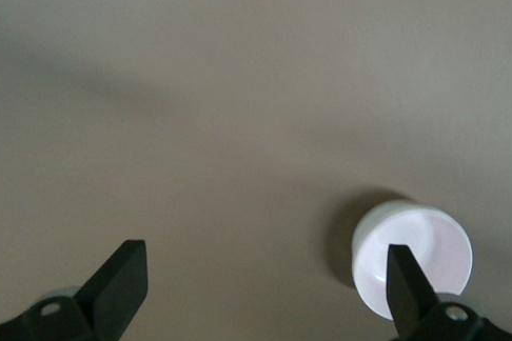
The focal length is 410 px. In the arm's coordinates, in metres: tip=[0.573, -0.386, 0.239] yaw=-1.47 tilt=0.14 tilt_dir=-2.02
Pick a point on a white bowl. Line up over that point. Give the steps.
White bowl: at (438, 242)
Where the gripper would land: (253, 138)
Offset right in the image ~ 0.180 m
Offset up in the image ~ -0.110 m
Image right, in the arm's axes = (cos(yaw), sin(yaw)) = (cos(-1.47), sin(-1.47)) = (0.101, -0.995)
Image up, in the arm's axes = (-sin(yaw), cos(yaw)) = (0.995, 0.101)
Move = offset right * image right + offset up * image up = 0.180 * (0.101, -0.995) + (-0.110) * (0.995, 0.101) = (-0.091, -0.190) m
Goal = tip + move = (0.573, -0.386) + (-0.091, -0.190) = (0.482, -0.576) m
Length of the move = sqrt((-0.091)**2 + (-0.190)**2) = 0.211 m
Lined up before the move (within 0.02 m)? 0.211 >= 0.02, so no
